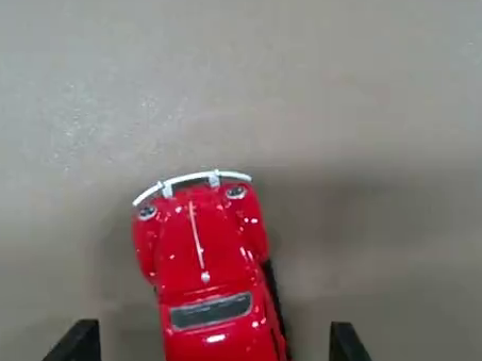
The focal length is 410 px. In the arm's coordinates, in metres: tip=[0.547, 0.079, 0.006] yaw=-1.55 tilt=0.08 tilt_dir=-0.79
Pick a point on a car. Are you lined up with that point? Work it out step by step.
Car: at (213, 320)
Going straight down, the gripper lands at: (217, 329)
Error right in the picture: about -0.001 m
Error up in the picture: about 0.015 m
Picture right, in the arm's axes = (cos(yaw), sin(yaw)) = (cos(-1.55), sin(-1.55)) = (0.021, -1.000)
Picture up, in the arm's axes = (-sin(yaw), cos(yaw)) = (1.000, 0.021)
Move = error right * picture right + error up * picture up = -0.001 * (0.021, -1.000) + 0.015 * (1.000, 0.021) = (0.015, 0.001) m
Goal = tip + move = (0.547, 0.079) + (0.015, 0.001) = (0.562, 0.080) m
Length of the move = sqrt(0.015^2 + 0.001^2) = 0.015 m
Lined up (within 0.02 m)? 0.015 < 0.02, so yes
